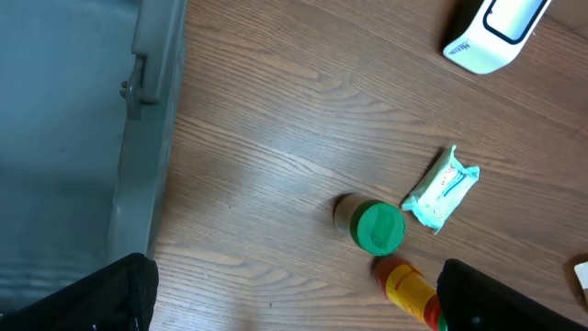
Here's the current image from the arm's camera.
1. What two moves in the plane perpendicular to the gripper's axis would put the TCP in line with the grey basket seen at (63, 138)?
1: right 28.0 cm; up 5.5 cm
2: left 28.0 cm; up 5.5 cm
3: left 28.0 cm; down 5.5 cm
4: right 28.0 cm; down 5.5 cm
3
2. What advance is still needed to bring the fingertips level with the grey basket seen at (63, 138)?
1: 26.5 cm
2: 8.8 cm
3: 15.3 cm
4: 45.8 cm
1
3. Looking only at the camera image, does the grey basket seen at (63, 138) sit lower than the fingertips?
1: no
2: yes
1
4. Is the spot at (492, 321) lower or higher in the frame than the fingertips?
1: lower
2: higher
1
